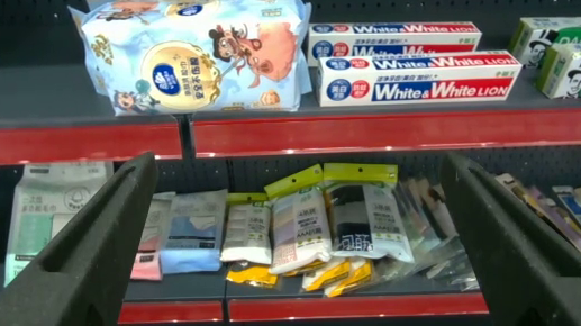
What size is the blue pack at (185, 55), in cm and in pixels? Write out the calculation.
True size ≈ 20.1 cm
Edge pixels: (96, 58), (301, 52)
Size in pixels = √((301 - 96)² + (58 - 52)²) = 205 px
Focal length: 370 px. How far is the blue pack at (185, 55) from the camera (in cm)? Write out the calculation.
Distance = focal length × true size / size in pixels = 370 × 20.1 / 205 = 36.3 cm
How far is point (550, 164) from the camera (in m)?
0.868
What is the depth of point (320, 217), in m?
0.740
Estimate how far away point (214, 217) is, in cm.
79.9
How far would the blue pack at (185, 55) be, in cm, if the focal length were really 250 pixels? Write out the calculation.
Distance = focal length × true size / size in pixels = 250 × 20.1 / 205 = 24.5 cm
